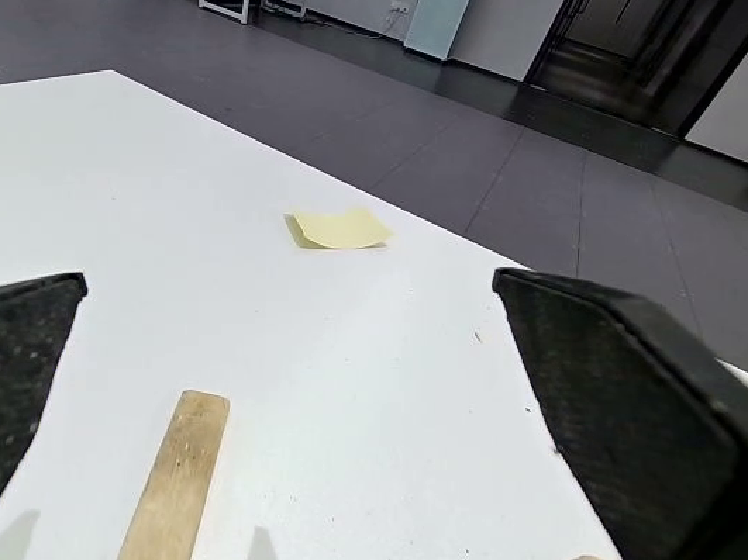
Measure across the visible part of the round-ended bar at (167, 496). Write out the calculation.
True size ≈ 2.5 cm
Edges: (143, 488), (204, 508)
Apparent size = √((204 − 143)² + (508 − 488)²) = 64 px
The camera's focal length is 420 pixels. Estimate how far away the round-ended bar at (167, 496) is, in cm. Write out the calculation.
Depth = focal length × true size ÷ apparent size = 420 × 2.5 ÷ 64 = 16.4 cm
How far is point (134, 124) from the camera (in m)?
0.454
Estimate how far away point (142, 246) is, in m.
0.301
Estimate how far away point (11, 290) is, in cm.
7.5
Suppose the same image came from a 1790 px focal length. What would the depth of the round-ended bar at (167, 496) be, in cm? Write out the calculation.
Depth = focal length × true size ÷ apparent size = 1790 × 2.5 ÷ 64 = 69.9 cm
